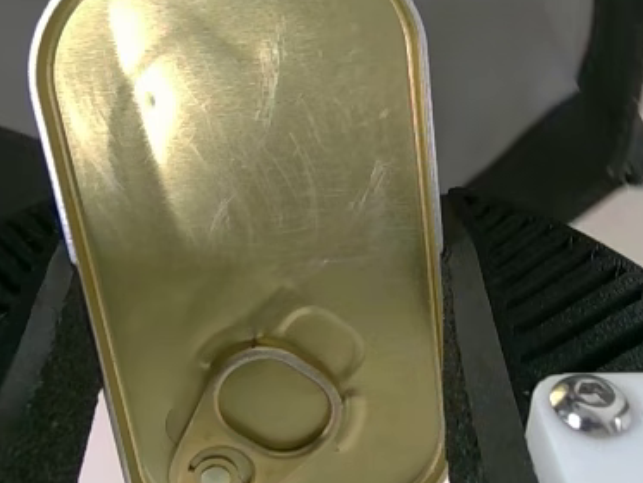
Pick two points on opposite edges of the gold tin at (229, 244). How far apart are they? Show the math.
Actual span ≈ 5.4 cm
Endpoints: (77, 263), (438, 220)
Span in the image = √((438 − 77)² + (263 − 220)²) = 364 px
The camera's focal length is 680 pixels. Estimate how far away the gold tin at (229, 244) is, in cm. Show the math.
Distance = focal length × actual span ÷ span in the image = 680 × 5.4 ÷ 364 = 10.1 cm
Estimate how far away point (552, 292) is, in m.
0.088
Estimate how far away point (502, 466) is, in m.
0.065
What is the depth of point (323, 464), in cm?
10.7
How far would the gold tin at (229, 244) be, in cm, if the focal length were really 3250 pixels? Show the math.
Distance = focal length × actual span ÷ span in the image = 3250 × 5.4 ÷ 364 = 48.2 cm
